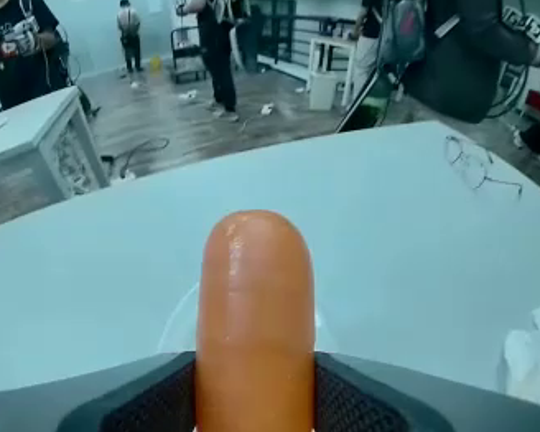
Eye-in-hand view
Do you see an orange sausage anywhere?
Yes
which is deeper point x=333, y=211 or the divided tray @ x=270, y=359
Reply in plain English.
This image doesn't seem to have a divided tray in it.
